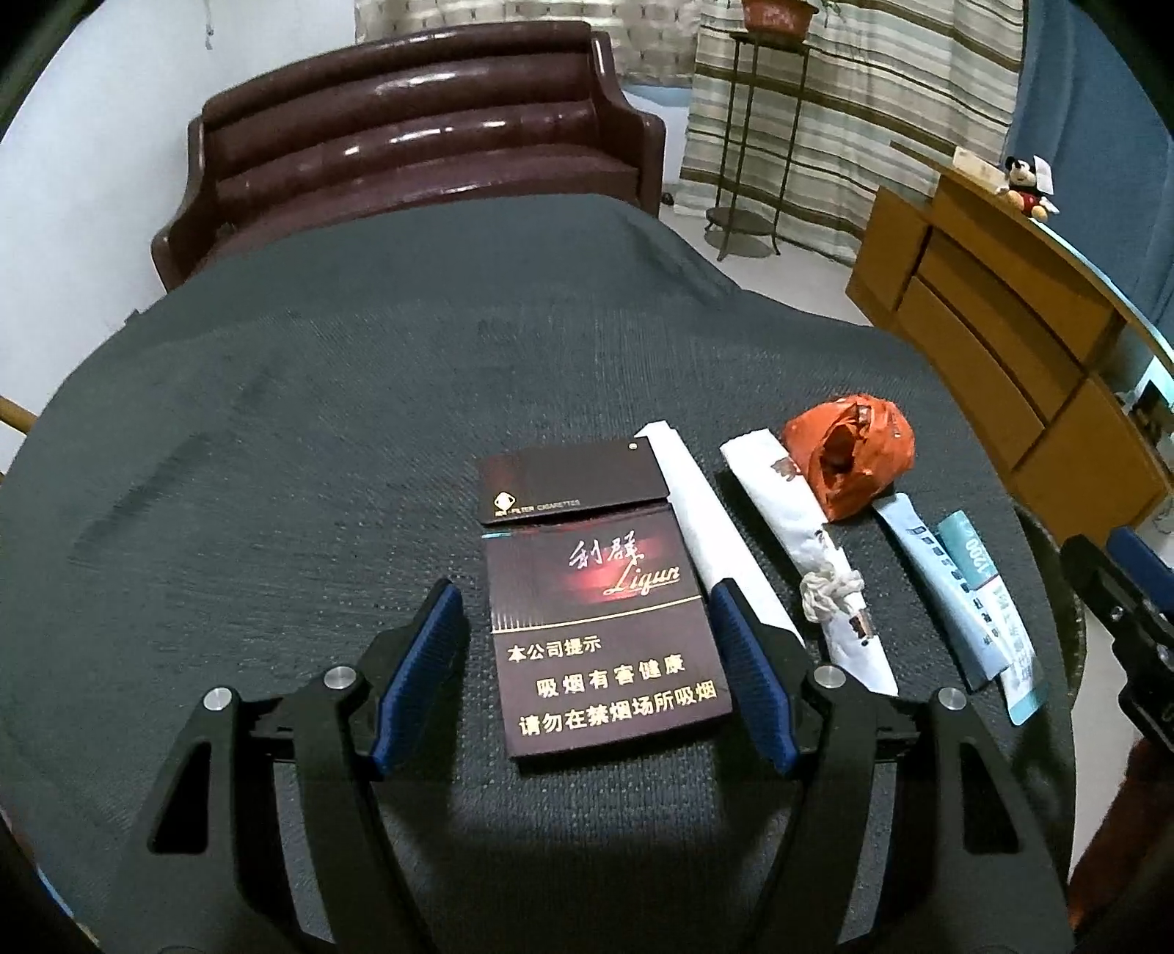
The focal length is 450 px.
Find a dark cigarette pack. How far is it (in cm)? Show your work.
Location: (599, 602)
Edge pixels: (489, 610), (694, 577)
Size in pixels = √((694 - 489)² + (610 - 577)²) = 208 px
Real size ≈ 5.4 cm
Depth = focal length · real size / size in pixels = 450 · 5.4 / 208 = 11.7 cm
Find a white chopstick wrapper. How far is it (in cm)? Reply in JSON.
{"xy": [808, 558], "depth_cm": 12.6}
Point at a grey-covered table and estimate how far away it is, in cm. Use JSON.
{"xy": [294, 441], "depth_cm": 16.9}
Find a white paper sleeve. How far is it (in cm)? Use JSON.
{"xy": [705, 514], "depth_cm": 14.3}
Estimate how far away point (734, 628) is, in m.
0.097
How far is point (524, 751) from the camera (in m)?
0.088
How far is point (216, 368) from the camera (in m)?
0.204
